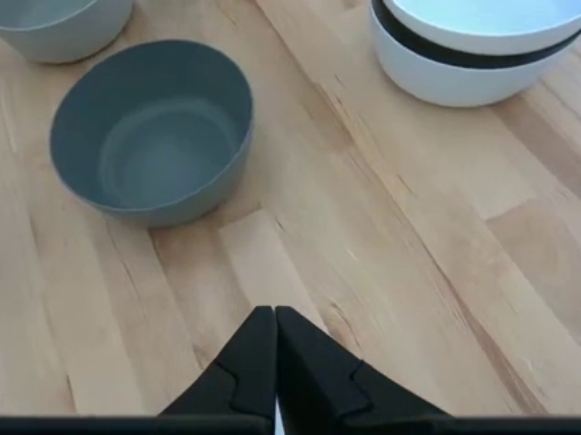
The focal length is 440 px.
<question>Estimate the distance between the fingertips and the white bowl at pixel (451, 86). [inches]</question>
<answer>approx 11.8 inches</answer>
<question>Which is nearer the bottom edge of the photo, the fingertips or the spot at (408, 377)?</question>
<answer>The spot at (408, 377) is nearer the bottom of the photo than the fingertips.</answer>
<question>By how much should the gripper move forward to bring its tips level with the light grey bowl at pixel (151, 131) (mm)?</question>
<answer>312 millimeters along the approach axis.</answer>
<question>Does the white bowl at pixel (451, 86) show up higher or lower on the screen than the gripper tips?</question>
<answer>The white bowl at pixel (451, 86) is higher in the image.</answer>
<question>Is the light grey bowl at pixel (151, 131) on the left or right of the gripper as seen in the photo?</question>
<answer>Easy: left.</answer>
